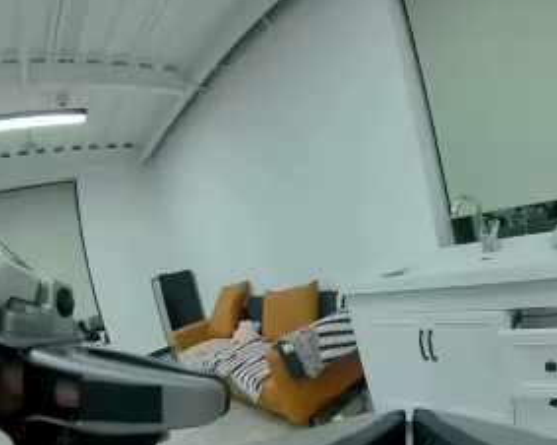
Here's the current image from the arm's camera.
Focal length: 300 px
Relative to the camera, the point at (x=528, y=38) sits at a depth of 40.7 in.
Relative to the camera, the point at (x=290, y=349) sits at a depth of 53.9 in.
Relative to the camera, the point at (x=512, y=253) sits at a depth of 35.4 in.
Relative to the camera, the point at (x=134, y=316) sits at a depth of 154.1 in.
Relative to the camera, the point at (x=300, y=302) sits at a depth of 77.9 in.
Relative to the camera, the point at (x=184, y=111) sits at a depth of 142.4 in.
